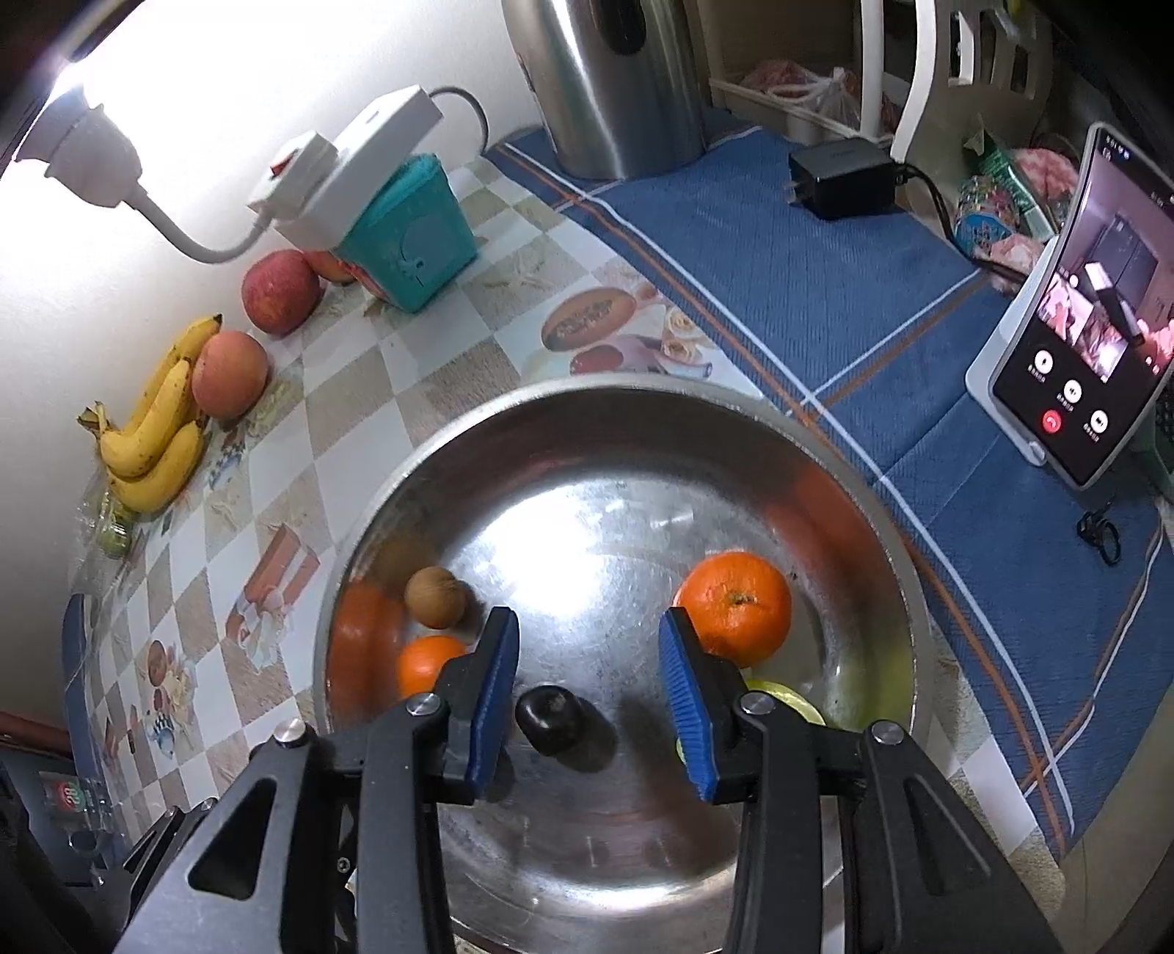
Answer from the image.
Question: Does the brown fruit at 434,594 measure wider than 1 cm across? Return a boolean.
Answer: true

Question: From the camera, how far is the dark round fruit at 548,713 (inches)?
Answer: 5.6 in

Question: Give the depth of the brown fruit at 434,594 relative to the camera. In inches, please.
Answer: 6.6 in

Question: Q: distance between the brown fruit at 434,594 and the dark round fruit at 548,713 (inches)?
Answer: 2.6 in

